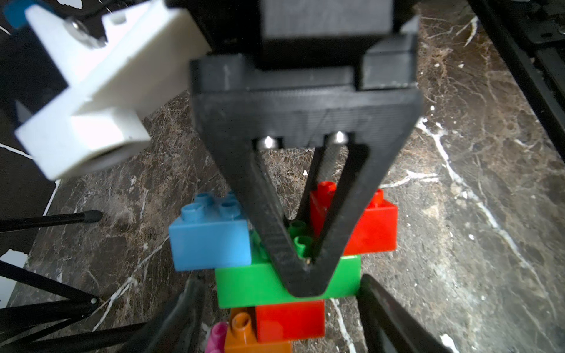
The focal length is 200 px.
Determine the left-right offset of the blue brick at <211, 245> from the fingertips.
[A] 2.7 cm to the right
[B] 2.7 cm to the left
B
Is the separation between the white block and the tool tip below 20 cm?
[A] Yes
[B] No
A
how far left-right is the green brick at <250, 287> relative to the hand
1.2 cm to the left
